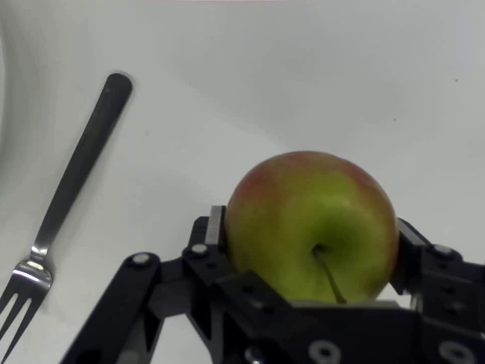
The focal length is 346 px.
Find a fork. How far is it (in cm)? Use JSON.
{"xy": [76, 167], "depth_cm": 21.1}
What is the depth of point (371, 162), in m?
0.222
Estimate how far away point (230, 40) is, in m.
0.205
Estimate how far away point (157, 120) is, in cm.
21.1
